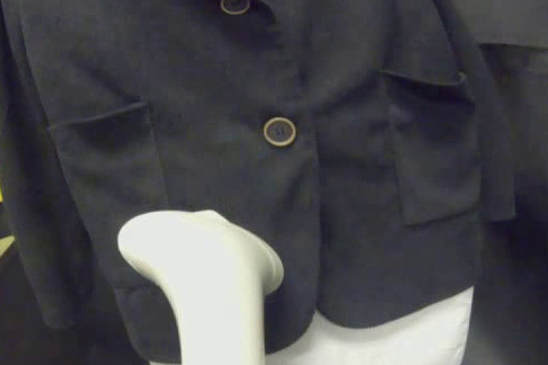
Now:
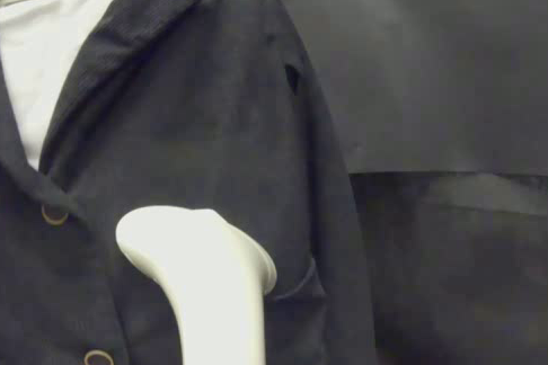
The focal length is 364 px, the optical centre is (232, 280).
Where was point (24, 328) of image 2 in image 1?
[200, 100]
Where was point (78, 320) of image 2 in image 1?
[261, 86]
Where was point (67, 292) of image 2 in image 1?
[250, 65]
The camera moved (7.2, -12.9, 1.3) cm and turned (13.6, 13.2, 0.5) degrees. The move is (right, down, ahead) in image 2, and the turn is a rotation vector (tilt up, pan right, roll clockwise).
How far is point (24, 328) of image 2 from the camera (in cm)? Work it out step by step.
Match in image 1: (200, 100)
Lens distortion: too large to triangulate
Estimated depth ≈ 22.9 cm
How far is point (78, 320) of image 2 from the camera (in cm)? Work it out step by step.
Match in image 1: (261, 86)
Lens distortion: too large to triangulate
Estimated depth ≈ 23.8 cm
